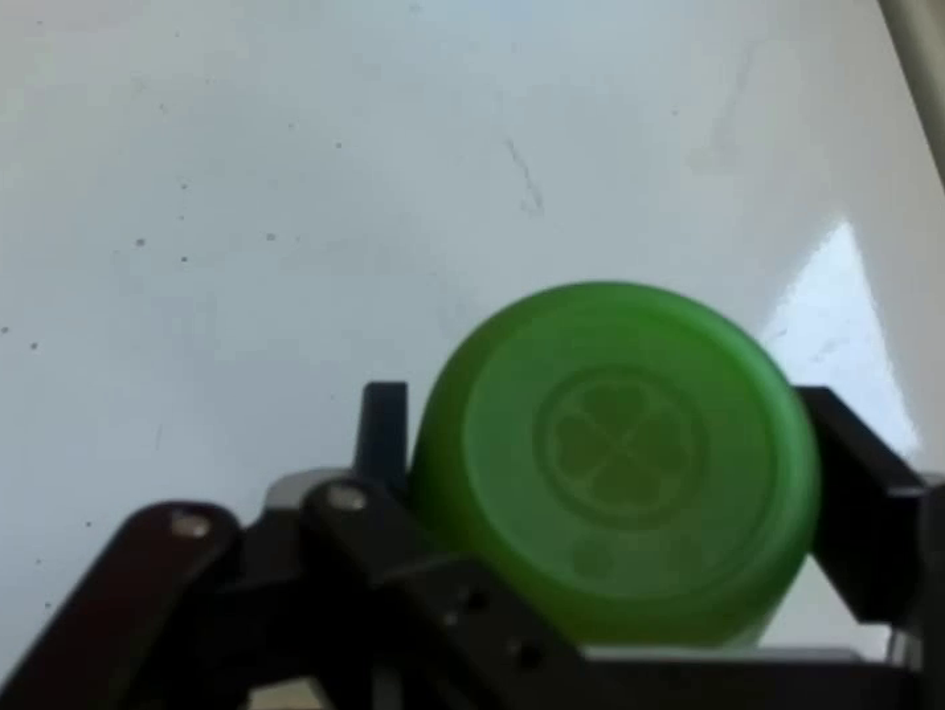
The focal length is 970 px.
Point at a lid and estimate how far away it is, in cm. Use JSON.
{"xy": [613, 469], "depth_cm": 13.2}
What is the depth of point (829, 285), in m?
0.26
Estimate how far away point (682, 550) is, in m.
0.13
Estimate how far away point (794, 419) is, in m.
0.14
